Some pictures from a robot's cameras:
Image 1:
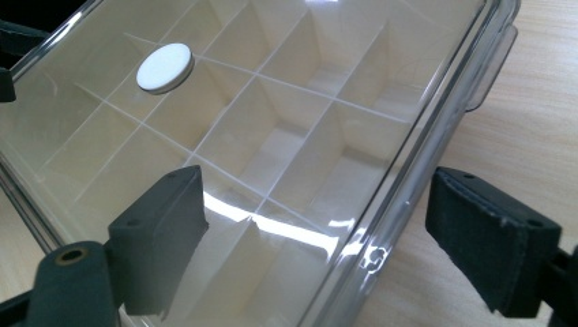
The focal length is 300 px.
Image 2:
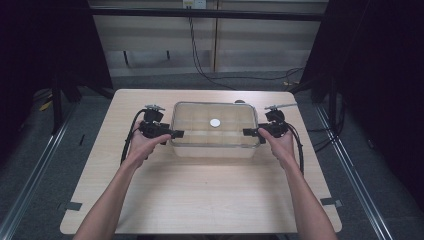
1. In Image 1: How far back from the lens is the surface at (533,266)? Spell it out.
six centimetres
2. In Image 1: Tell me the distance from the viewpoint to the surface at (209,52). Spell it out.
twenty-two centimetres
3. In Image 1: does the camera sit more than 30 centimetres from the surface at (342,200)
no
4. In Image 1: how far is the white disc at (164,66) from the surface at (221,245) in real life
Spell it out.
twelve centimetres
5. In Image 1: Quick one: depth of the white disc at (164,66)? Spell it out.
sixteen centimetres
